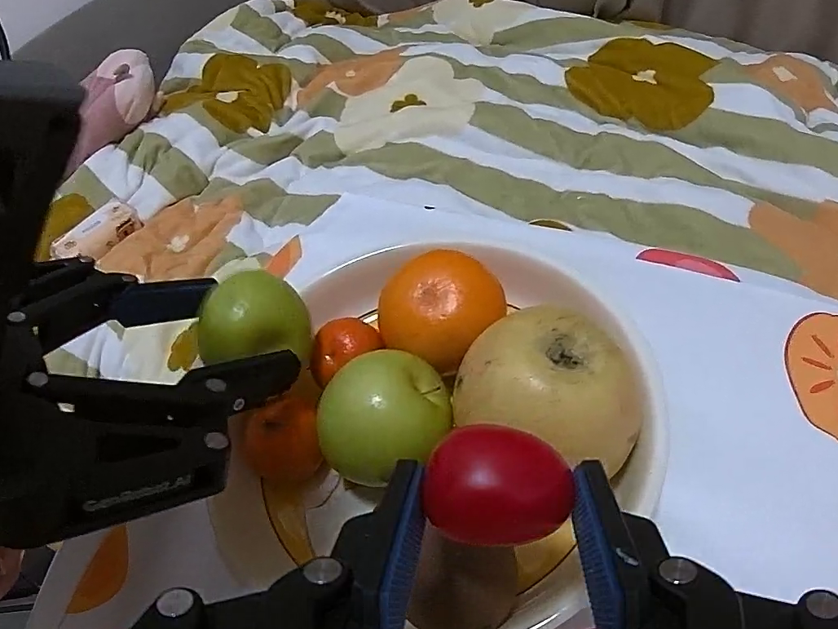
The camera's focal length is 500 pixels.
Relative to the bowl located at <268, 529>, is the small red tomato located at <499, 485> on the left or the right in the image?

right

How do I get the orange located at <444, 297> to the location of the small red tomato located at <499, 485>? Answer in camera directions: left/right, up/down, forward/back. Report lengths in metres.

right 0.022 meters, down 0.051 meters, back 0.106 meters

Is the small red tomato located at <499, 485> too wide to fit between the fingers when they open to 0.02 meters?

yes

